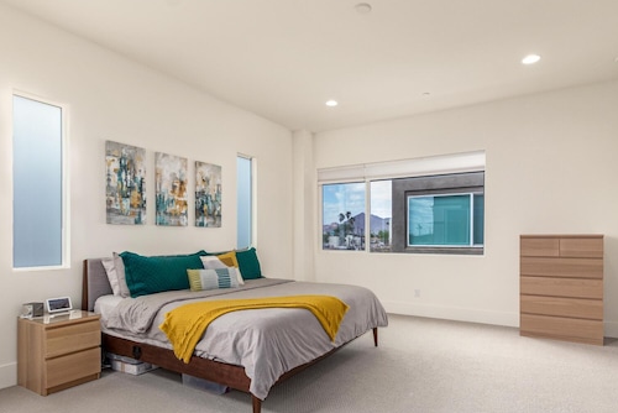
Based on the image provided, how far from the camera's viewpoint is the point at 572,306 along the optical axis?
4016mm

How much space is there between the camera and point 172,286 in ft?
11.9

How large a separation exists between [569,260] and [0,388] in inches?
207

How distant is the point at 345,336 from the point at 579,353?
95.0 inches

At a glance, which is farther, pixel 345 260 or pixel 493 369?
pixel 345 260

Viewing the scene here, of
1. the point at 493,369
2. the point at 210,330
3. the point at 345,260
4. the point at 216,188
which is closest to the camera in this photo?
the point at 210,330

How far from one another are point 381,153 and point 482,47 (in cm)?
240

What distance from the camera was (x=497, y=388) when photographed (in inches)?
110

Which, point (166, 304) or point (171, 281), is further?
point (171, 281)

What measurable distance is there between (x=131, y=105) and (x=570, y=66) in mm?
4446

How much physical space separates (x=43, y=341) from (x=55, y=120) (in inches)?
73.0

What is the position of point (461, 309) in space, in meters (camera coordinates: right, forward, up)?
(2.04, 5.06, -1.38)

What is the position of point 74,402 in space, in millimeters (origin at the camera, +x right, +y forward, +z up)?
(-1609, 2614, -1349)

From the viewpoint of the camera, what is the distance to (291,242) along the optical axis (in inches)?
243

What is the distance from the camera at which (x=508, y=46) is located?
11.7 ft

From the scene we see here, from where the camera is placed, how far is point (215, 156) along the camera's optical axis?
16.0 feet

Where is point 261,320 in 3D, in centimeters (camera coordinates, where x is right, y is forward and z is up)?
(-30, 241, -73)

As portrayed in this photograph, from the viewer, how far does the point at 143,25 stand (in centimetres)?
330

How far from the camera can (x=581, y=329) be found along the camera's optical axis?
3963 mm

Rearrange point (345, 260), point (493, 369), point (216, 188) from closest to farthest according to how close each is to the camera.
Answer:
point (493, 369) → point (216, 188) → point (345, 260)

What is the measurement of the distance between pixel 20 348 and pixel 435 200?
16.7ft

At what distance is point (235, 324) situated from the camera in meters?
2.45

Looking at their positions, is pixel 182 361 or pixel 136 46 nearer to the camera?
pixel 182 361
